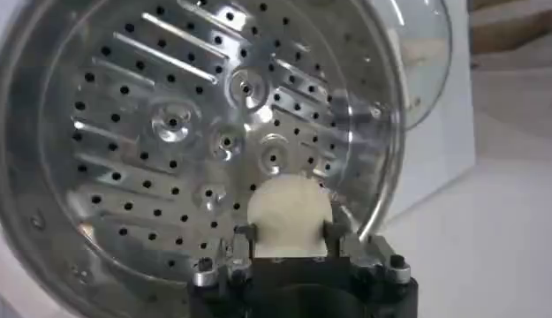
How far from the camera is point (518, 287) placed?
0.398 meters

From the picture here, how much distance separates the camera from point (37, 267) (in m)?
0.167

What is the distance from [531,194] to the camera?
21.77 inches

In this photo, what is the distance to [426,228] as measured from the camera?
1.825 ft

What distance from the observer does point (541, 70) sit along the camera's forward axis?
49.04 inches

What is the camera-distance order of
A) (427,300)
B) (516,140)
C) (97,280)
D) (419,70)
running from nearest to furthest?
(97,280), (427,300), (419,70), (516,140)

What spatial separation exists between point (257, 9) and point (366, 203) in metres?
0.207

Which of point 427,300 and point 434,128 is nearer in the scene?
point 427,300

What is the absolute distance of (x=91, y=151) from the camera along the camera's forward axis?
22.4 centimetres

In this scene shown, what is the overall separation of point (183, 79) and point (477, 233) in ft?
1.802

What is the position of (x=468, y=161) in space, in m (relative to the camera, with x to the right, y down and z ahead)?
(0.453, 0.005, 0.668)

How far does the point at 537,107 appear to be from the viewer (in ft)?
2.982

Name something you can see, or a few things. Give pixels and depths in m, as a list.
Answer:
- perforated tray (170, 129): 0.245 m

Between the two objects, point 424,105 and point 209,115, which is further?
point 424,105

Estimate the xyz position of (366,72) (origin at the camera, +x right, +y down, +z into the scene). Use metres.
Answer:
(0.086, -0.082, 0.276)

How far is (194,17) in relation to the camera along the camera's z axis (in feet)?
0.780

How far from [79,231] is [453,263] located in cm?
52.0

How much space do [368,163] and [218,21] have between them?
0.641 ft
